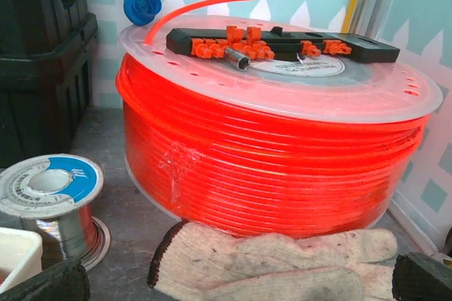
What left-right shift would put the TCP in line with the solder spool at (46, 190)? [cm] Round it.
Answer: left by 12 centimetres
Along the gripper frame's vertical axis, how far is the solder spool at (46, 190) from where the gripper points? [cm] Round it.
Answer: down by 3 centimetres
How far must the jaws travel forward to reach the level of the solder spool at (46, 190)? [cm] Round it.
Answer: 10 centimetres
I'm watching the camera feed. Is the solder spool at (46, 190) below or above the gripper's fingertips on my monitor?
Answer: above
